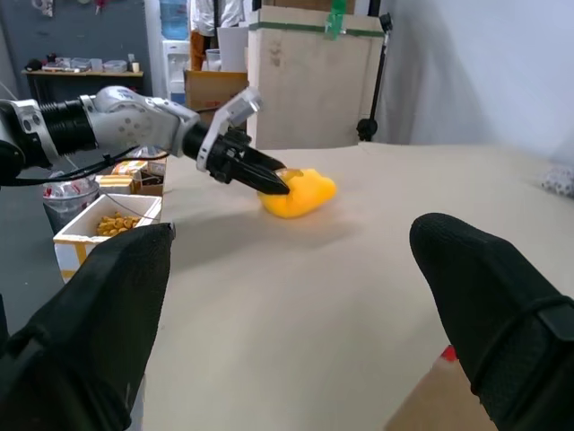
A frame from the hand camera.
Query: I want the one farther from the camera, the spot at (152, 249) or the spot at (520, 399).
Result: spot at (152, 249)
Query: Which one's further back, the spot at (56, 400) or the spot at (325, 30)?
Result: spot at (325, 30)
Query: From the camera, how far is the spot at (380, 30), in cm? No need to be exact. Number only.
Result: 102
Query: Find the distance between the spot at (461, 228) and the camera. Report lengths in cm. No need to be exact. Number only.
Result: 8
Query: How far from the camera would you say the spot at (522, 261) is, in cm? No need to be exact. Number only.
Result: 7
Query: how far is it the spot at (380, 30) to the spot at (520, 399)
Report lengths in cm. No need to be exact. Number only.
Result: 114
